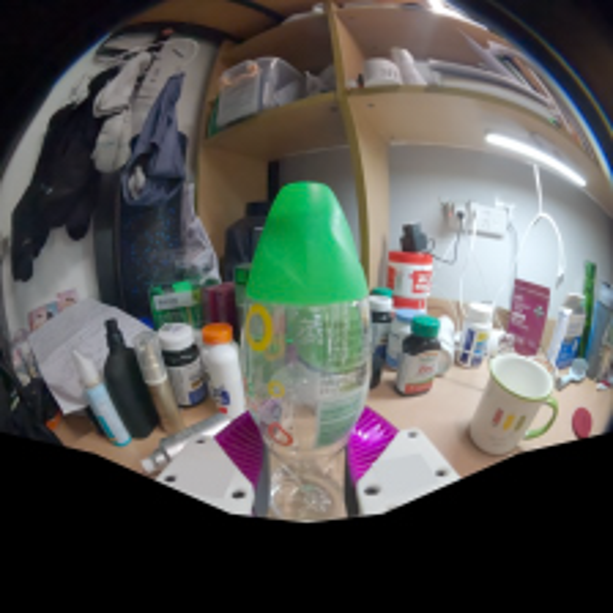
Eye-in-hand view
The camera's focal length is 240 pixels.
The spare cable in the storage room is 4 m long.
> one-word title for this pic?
Desk
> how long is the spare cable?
The spare cable is 4 m long.
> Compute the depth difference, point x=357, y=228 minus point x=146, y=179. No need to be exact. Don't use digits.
thirty-nine centimetres
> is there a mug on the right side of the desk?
Yes, there's a mug there.
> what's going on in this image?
A gripper with purple pads holds a clear container with a green cap in front of a cluttered desk with shelves above it.
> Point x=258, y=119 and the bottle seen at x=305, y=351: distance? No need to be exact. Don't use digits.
forty-eight centimetres
